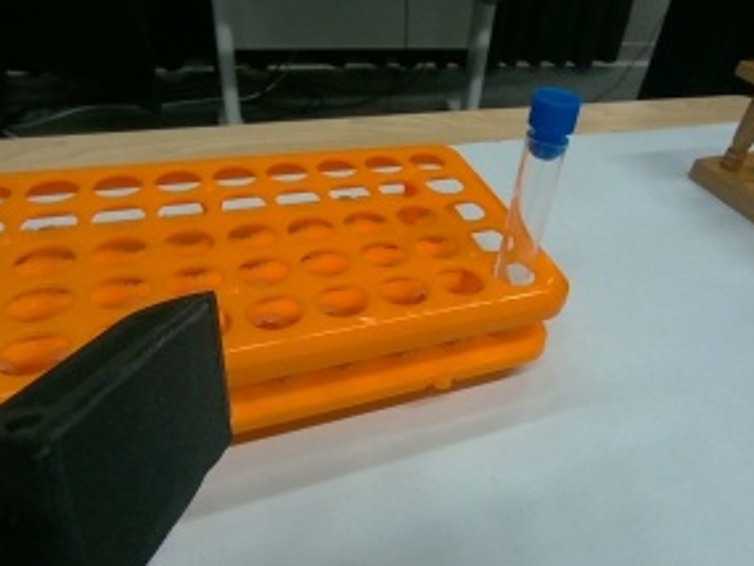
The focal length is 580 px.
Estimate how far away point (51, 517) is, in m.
0.055
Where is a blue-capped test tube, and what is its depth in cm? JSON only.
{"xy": [556, 104], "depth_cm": 18.0}
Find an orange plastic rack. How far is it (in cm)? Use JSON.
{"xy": [337, 242], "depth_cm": 22.3}
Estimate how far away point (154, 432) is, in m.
0.070
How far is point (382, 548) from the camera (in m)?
0.182
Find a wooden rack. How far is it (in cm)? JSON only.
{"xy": [750, 181], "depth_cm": 39.8}
